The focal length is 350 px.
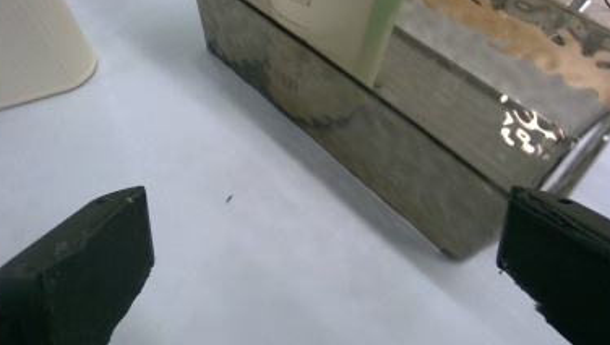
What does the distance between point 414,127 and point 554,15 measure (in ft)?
0.502

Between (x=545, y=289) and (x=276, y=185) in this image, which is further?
(x=276, y=185)

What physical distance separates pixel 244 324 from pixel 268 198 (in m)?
0.078

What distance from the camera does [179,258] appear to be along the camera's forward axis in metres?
0.206

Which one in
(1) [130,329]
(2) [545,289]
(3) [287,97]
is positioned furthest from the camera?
(3) [287,97]

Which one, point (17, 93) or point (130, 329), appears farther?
point (17, 93)

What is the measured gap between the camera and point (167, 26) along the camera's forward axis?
0.308 metres

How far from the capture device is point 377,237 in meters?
0.221

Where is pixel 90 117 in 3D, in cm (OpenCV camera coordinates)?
(-15.8, -4.1, 25.3)

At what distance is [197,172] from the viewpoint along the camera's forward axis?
236 mm

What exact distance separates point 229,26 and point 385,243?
17.9 cm

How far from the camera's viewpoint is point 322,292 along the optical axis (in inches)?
7.96

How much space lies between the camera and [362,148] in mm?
213

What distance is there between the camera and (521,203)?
79 mm

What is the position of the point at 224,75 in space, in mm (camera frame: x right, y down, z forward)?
(-65, -78, 282)

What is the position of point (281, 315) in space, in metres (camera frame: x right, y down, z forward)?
(-0.013, 0.079, 0.194)

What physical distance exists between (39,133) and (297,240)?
0.199 m

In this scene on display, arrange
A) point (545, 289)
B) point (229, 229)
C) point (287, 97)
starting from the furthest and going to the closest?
point (287, 97), point (229, 229), point (545, 289)

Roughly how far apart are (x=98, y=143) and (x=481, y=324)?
10.64 inches

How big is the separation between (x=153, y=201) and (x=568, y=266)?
0.214 meters

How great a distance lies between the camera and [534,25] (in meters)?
0.247

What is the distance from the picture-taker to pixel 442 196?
0.604 feet

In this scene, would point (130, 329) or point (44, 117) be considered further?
point (44, 117)
